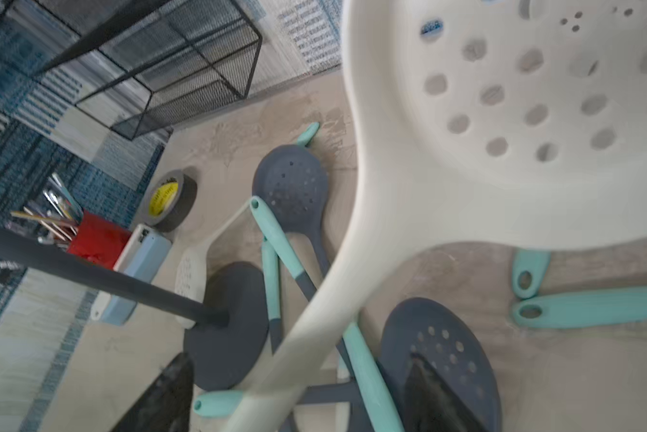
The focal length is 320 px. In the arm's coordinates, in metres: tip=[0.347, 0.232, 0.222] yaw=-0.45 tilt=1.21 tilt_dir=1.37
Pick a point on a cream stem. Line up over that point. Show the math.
Cream stem: at (323, 321)
Where the gripper would land: (301, 377)
Error right in the picture ≈ 0.017 m
Error up in the picture ≈ 0.008 m
Picture right, in the arm's axes = (cos(yaw), sin(yaw)) = (cos(-0.45), sin(-0.45)) = (0.900, -0.435)
Picture up, in the arm's axes = (-sin(yaw), cos(yaw)) = (0.435, 0.900)
Move = error right × picture right + error up × picture up = 0.017 × (0.900, -0.435) + 0.008 × (0.435, 0.900) = (0.019, 0.000) m
New position = tip + move = (0.347, 0.232) + (0.019, 0.000) = (0.366, 0.232) m
Distance to move = √(0.019² + 0.000²) = 0.019 m
Lined up to begin with (within 0.02 m)? 0.019 < 0.02, so yes
